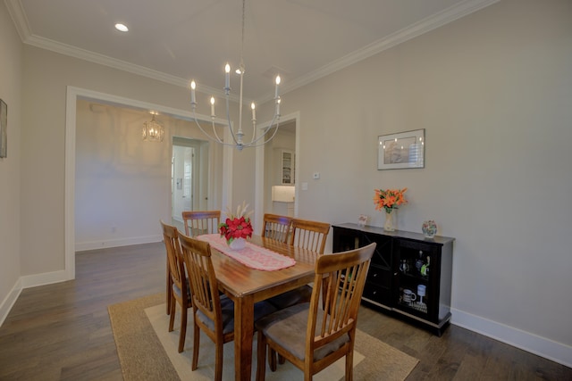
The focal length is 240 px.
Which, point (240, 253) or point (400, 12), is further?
point (400, 12)

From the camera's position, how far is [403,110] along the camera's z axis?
262 cm

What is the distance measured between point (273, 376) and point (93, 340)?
1.48 metres

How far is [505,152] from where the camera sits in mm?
1997

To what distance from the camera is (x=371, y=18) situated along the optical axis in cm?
235

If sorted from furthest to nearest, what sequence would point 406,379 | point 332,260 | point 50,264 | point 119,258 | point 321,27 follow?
point 119,258 > point 50,264 > point 321,27 > point 406,379 > point 332,260

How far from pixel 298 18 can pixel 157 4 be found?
4.24ft

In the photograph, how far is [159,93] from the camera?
3.66 meters

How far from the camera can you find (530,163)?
6.19 ft

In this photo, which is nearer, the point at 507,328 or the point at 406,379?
the point at 406,379

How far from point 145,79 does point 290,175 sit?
410cm

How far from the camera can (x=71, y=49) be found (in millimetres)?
2965

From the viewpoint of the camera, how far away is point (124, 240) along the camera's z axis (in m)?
4.75

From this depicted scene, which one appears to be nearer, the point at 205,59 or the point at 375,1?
the point at 375,1

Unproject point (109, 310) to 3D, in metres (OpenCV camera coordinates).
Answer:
(-1.70, 1.16, 2.34)

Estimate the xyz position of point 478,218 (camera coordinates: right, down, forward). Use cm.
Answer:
(169, 24, 213)

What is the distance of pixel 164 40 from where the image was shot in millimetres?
2771

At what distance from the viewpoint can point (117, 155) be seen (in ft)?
15.4

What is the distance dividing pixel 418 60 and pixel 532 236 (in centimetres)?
189

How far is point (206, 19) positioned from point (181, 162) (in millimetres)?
5577

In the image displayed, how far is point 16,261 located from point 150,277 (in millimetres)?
1322

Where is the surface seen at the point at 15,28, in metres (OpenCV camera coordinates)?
(-2.73, -1.64, 2.46)

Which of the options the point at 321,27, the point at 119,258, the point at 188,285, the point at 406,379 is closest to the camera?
the point at 406,379
